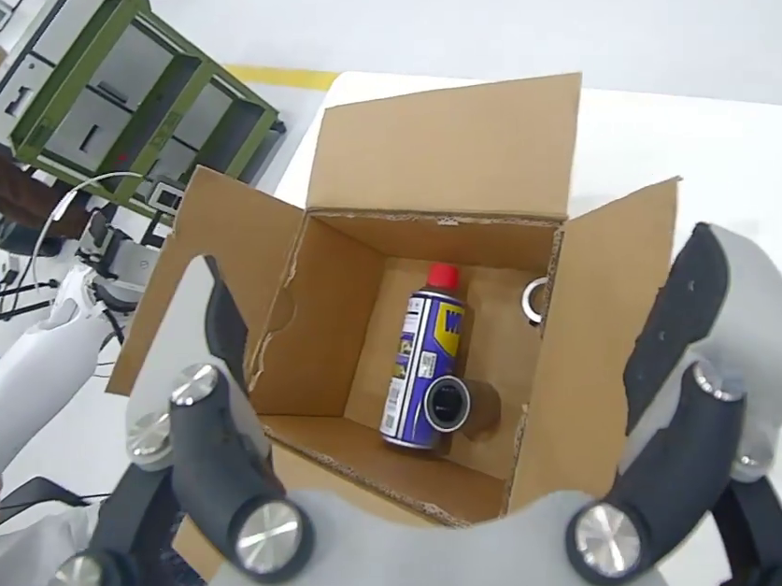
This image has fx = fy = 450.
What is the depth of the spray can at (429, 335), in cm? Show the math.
True size ≈ 19.6 cm
Opposite edges: (406, 447), (445, 264)
Size in pixels = √((445 − 406)² + (447 − 264)²) = 187 px
Depth = focal length × true size ÷ size in pixels = 450 × 19.6 ÷ 187 = 47.2 cm
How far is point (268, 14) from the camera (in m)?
2.771
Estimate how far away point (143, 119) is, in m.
1.750
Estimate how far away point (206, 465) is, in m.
0.068
